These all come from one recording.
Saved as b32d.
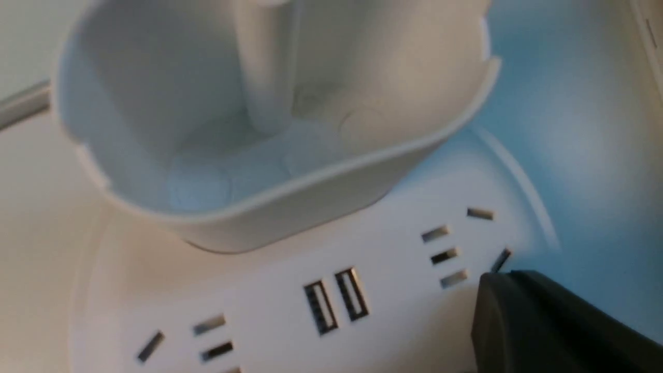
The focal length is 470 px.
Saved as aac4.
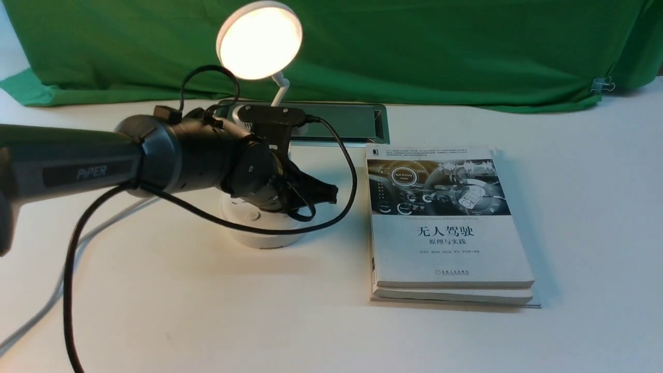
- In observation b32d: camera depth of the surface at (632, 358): 7.4cm
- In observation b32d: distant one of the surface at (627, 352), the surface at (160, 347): the surface at (160, 347)
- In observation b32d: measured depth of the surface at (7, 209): 10.7cm
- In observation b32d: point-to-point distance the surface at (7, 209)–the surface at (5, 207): 0.1cm
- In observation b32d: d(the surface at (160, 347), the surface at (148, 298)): 1.1cm
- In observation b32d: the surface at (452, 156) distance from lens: 11.9cm
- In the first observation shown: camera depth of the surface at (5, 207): 10.7cm
